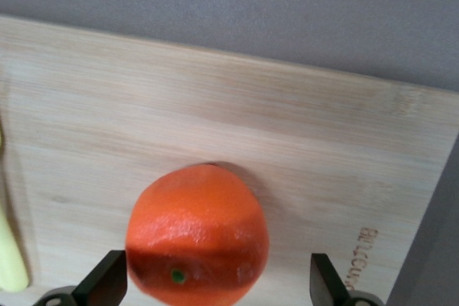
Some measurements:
In which direction, left or right, would the board seen at (x=341, y=153) travel across the frame if it were brought toward the middle?
left
Should the camera pan left to bring the board seen at (x=341, y=153) to the centre of the shot?
no
